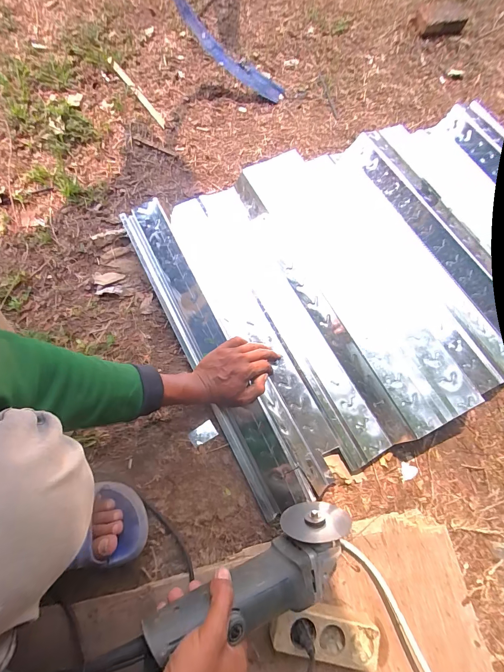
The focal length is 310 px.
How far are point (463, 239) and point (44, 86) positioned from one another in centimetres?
110.1

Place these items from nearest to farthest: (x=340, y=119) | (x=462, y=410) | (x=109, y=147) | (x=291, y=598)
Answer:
(x=291, y=598) → (x=462, y=410) → (x=109, y=147) → (x=340, y=119)

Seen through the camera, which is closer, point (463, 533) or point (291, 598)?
point (291, 598)

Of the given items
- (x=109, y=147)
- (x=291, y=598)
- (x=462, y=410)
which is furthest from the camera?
(x=109, y=147)

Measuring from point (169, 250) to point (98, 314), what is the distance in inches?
7.59

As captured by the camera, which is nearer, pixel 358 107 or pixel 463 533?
pixel 463 533

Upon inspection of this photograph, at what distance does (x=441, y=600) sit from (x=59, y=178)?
1.123 m

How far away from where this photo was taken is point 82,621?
1.503ft

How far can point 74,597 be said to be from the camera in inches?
18.48

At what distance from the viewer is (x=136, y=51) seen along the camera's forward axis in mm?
876

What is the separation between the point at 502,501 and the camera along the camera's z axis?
56.8 centimetres

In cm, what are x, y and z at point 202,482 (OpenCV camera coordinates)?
(-8.5, 25.2, 53.4)

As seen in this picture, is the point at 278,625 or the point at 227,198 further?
the point at 227,198

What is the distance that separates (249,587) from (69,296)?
593 mm

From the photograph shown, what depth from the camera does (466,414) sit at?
1.991 feet

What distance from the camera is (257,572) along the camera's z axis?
1.240 feet

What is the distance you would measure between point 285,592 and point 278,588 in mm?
12

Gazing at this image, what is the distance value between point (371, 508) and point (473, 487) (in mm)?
199

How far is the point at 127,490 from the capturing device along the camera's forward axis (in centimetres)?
49.6

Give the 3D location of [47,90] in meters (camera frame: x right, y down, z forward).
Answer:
(-0.528, -0.635, 0.802)

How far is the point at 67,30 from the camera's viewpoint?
87.3 cm

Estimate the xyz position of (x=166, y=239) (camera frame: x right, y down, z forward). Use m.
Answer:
(-0.168, -0.189, 0.612)

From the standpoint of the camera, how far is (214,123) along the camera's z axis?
82.2 cm
